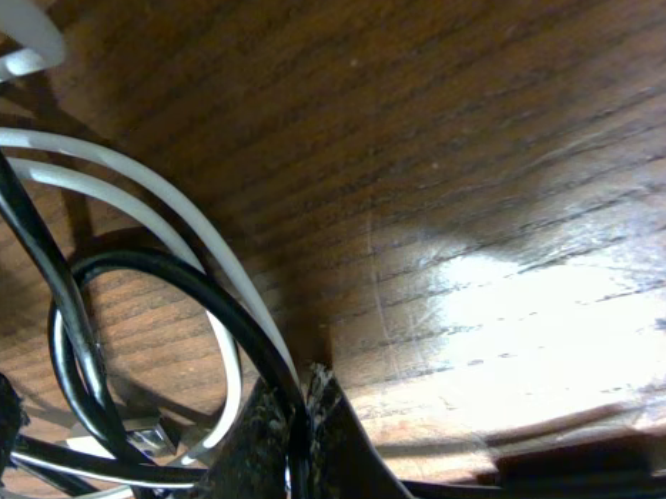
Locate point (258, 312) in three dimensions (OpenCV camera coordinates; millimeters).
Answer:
(-14, 12, 84)

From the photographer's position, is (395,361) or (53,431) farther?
(53,431)

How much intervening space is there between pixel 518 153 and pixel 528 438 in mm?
60

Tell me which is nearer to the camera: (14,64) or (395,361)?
(14,64)

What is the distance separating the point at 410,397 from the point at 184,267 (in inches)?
2.01

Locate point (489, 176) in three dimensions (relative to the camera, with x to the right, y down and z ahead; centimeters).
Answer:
(2.2, -1.0, 6.7)

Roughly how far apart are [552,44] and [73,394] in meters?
0.107

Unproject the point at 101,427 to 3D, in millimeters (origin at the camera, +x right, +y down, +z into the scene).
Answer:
(-52, 40, 99)

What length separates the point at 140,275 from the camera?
0.087 metres

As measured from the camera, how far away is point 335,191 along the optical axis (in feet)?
0.234

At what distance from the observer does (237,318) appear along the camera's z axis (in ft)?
0.266

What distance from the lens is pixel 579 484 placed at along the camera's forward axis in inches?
3.81

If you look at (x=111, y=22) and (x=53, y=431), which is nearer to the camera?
(x=111, y=22)

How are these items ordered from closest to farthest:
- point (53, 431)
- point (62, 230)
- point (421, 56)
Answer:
point (421, 56)
point (62, 230)
point (53, 431)

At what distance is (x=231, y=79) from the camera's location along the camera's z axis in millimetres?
64

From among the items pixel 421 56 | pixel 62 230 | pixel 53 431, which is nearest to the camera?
pixel 421 56

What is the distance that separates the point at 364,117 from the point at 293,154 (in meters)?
0.012

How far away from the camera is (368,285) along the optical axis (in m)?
0.080

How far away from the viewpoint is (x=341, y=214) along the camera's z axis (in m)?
0.073

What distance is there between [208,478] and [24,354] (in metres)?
0.077

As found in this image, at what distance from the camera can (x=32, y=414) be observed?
0.122 meters

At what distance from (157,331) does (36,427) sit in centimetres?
6.7

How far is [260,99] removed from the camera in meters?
0.065
